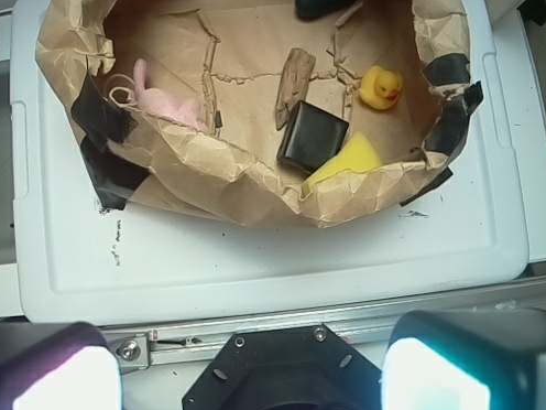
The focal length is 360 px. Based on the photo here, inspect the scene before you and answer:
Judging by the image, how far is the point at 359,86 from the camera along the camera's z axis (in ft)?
0.997

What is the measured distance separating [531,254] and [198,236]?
28.9 cm

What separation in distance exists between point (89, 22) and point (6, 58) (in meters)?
0.175

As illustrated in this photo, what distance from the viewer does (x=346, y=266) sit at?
0.992 feet

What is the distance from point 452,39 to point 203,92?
0.183 meters

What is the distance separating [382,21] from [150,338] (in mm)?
325

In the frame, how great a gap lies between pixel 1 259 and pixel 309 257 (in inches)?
10.72

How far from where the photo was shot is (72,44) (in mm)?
200

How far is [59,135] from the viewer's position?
296 mm

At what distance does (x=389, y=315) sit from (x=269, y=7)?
27.8cm

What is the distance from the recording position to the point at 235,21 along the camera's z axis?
308mm

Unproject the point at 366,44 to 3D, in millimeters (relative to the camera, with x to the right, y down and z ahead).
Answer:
(78, -134, 309)

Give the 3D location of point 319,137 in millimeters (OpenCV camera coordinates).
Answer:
(35, -51, 279)

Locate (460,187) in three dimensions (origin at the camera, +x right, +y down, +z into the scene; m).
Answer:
(0.160, -0.015, 0.317)

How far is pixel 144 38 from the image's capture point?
30.1 centimetres

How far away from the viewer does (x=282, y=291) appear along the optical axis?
29.6 cm

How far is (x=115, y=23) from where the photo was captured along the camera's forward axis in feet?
0.983

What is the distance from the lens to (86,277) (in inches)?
11.24
